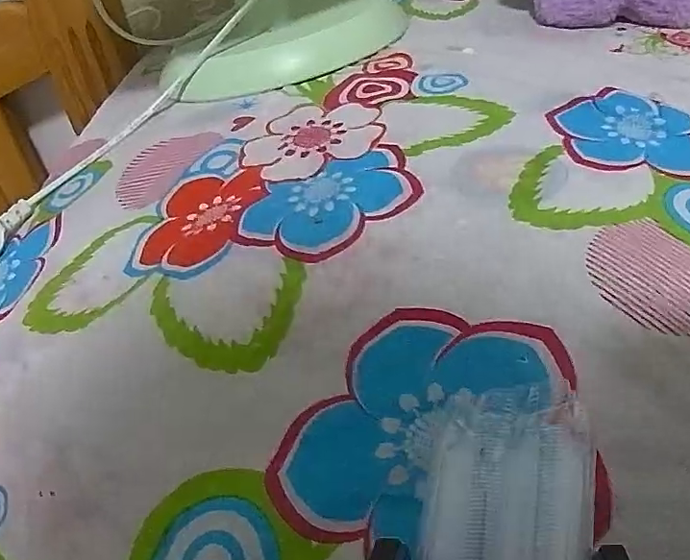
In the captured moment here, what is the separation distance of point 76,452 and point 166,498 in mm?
42

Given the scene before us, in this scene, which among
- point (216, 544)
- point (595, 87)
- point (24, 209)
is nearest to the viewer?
point (216, 544)

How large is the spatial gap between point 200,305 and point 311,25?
229 mm

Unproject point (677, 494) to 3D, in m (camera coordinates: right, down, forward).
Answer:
(0.078, 0.049, 0.117)

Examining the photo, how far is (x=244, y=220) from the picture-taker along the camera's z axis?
9.27 inches

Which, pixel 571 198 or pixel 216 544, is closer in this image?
pixel 216 544

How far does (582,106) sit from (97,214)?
0.24 meters

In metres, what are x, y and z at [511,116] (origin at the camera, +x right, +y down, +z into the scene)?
(0.073, -0.078, 0.261)

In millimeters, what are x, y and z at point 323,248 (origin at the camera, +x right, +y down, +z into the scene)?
(-8, -11, 212)

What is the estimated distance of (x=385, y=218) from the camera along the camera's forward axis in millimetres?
218

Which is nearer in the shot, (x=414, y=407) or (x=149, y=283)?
(x=414, y=407)

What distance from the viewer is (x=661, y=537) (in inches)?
4.33

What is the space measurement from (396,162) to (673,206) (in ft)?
0.37

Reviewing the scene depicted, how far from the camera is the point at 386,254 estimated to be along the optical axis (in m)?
0.20

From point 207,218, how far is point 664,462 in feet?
0.64

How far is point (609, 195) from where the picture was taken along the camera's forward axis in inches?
8.06

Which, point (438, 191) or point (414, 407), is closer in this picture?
point (414, 407)

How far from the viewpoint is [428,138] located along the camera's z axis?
0.26 meters

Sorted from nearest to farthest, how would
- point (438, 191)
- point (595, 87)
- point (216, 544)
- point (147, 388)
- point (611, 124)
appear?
1. point (216, 544)
2. point (147, 388)
3. point (438, 191)
4. point (611, 124)
5. point (595, 87)

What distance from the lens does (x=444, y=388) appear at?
155 millimetres

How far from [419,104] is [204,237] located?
12.4 centimetres

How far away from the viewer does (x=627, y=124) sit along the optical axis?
24.4 centimetres

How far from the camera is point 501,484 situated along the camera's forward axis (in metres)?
0.12
